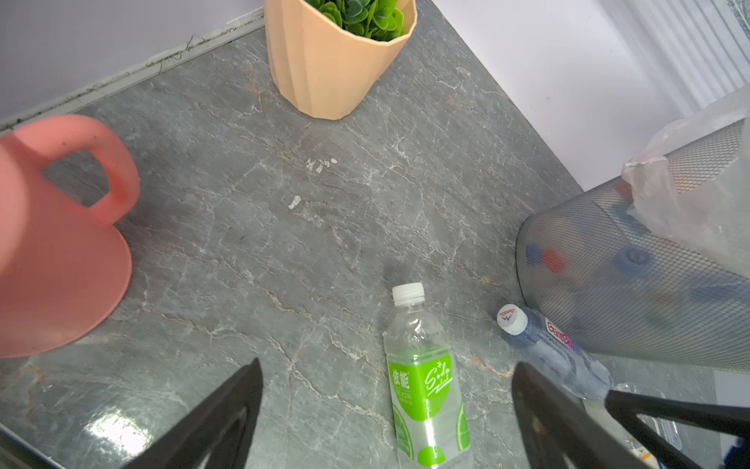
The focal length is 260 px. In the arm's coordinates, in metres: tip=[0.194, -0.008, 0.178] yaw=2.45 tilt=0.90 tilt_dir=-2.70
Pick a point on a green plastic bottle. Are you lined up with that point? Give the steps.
Green plastic bottle: pixel (433, 440)
Going straight down, the gripper lands at: (286, 349)
Offset right in the image ≈ 0.115 m
Offset up in the image ≈ -0.067 m
Image right, in the arm's axes = (cos(yaw), sin(yaw)) = (cos(2.45), sin(2.45)) = (-0.770, 0.638)
Image up, in the arm's axes = (-sin(yaw), cos(yaw)) = (-0.638, -0.770)
Move = offset right * image right + offset up * image up = 0.115 * (-0.770, 0.638) + (-0.067) * (-0.638, -0.770) = (-0.046, 0.125) m
Target = tip + move = (0.194, -0.008) + (-0.046, 0.125) = (0.148, 0.117) m
Distance to move = sqrt((-0.046)^2 + 0.125^2) = 0.133 m
Lined up (within 0.02 m)? 0.133 >= 0.02, so no
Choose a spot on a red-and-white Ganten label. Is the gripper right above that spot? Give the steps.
Red-and-white Ganten label: pixel (558, 334)
Going straight down, the gripper lands at: (286, 349)
Offset right in the image ≈ 0.313 m
Offset up in the image ≈ 0.006 m
Image right, in the arm's axes = (cos(yaw), sin(yaw)) = (cos(2.45), sin(2.45)) = (-0.770, 0.638)
Image up, in the arm's axes = (-sin(yaw), cos(yaw)) = (-0.638, -0.770)
Move = offset right * image right + offset up * image up = 0.313 * (-0.770, 0.638) + 0.006 * (-0.638, -0.770) = (-0.245, 0.195) m
Target = tip + move = (0.194, -0.008) + (-0.245, 0.195) = (-0.051, 0.187) m
Distance to move = sqrt((-0.245)^2 + 0.195^2) = 0.313 m
Lined up (within 0.02 m)? 0.313 >= 0.02, so no
